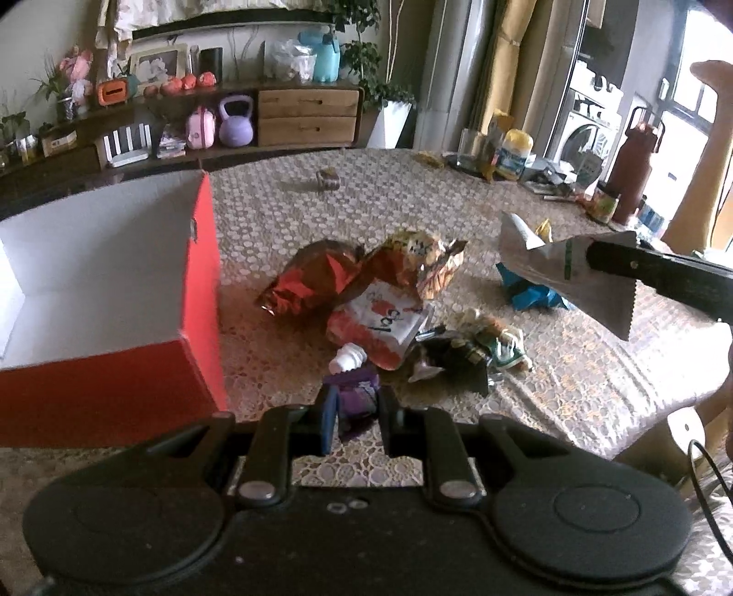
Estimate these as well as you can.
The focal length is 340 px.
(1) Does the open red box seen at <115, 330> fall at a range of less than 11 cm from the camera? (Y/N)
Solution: N
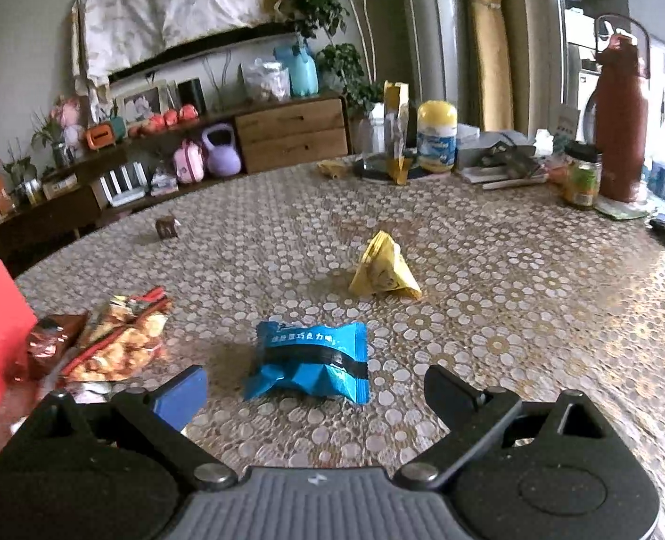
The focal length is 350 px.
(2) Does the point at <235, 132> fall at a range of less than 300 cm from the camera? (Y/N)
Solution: Y
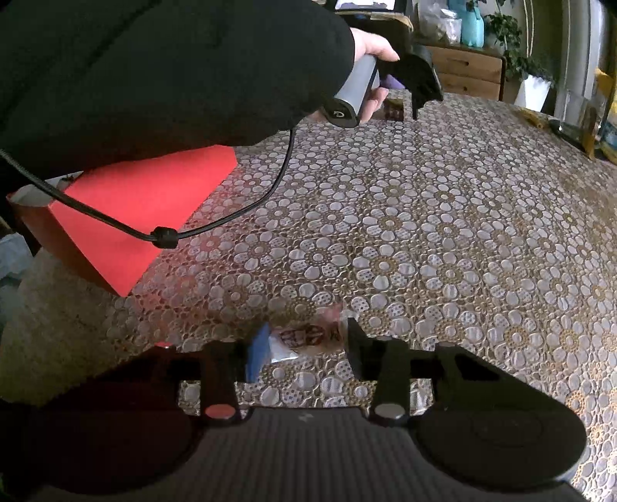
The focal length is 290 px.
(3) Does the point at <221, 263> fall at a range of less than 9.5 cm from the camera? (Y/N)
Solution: N
